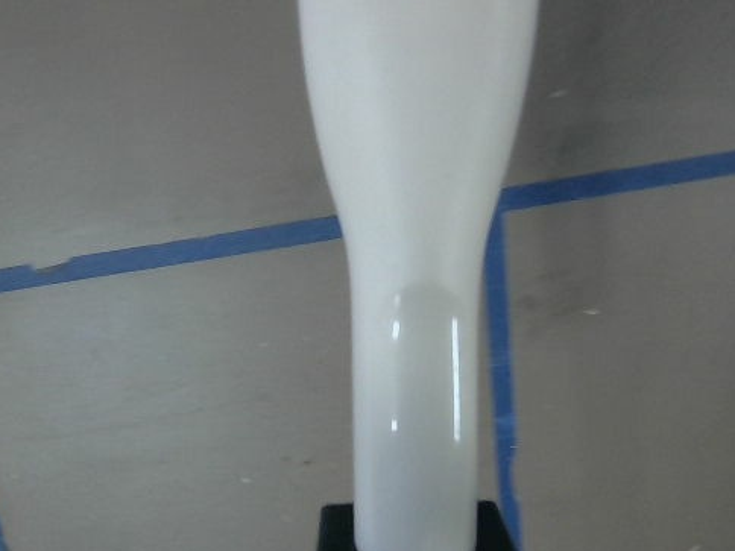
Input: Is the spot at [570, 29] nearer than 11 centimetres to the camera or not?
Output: nope
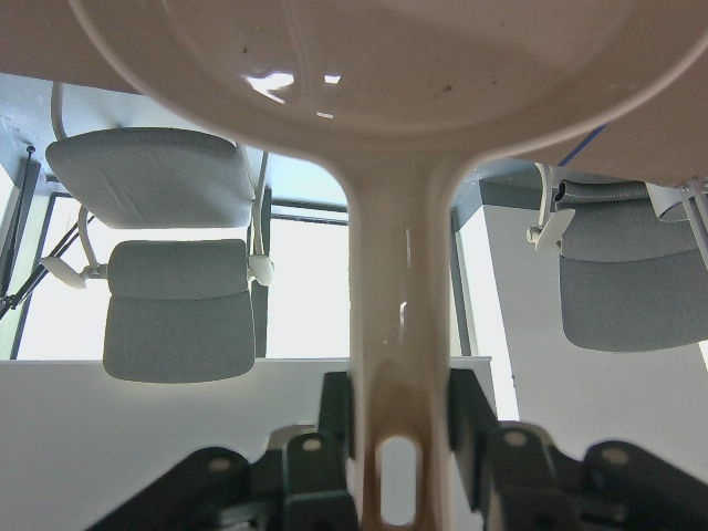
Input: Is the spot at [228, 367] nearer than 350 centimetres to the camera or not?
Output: yep
